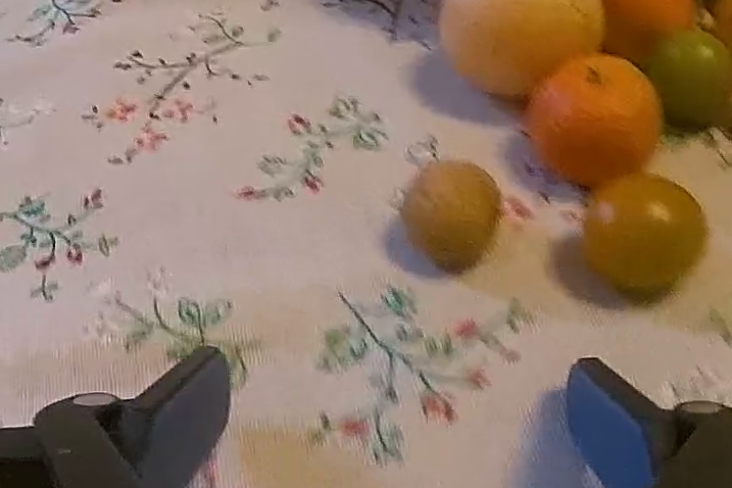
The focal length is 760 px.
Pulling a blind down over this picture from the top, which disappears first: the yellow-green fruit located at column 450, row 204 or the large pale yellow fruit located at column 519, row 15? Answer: the large pale yellow fruit
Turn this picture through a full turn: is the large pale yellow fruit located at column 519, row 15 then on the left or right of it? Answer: right
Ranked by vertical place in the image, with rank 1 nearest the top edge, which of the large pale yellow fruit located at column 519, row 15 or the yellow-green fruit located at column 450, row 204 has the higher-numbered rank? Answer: the yellow-green fruit
